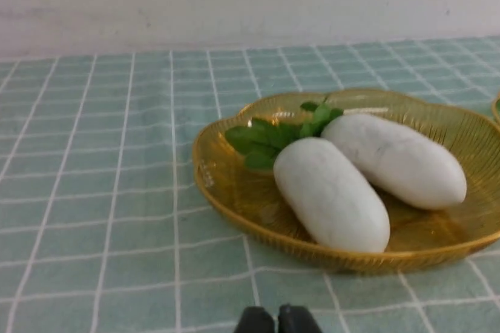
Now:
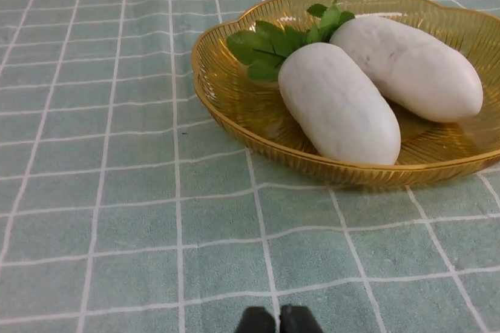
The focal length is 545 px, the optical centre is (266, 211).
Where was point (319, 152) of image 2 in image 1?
[312, 239]
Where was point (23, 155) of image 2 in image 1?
[29, 241]
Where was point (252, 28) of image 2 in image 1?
[249, 123]
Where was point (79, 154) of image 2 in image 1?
[83, 239]
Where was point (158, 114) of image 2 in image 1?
[160, 200]
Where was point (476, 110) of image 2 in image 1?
[461, 199]
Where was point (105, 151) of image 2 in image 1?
[107, 236]
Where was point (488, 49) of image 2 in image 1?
[469, 140]
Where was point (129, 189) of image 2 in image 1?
[130, 273]
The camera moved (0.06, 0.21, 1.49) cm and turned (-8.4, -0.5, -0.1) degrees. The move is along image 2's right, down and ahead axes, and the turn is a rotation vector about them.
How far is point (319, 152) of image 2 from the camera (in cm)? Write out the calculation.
Same point in image 1: (312, 239)
Lens distortion: small
Corrected for the turn = (312, 239) rotated by (8.4, 0.5, 0.1) degrees = (317, 159)
Shift in y = 159 - 152 = 7 px, too small to triangulate
Estimated depth ≈ 34.1 cm
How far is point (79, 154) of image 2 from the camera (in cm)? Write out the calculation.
Same point in image 1: (83, 239)
Lens distortion: small
Corrected for the turn = (83, 239) rotated by (8.4, 0.5, 0.1) degrees = (88, 159)
Shift in x = 88 - 79 = 9 px, too small to triangulate
Estimated depth ≈ 37.1 cm
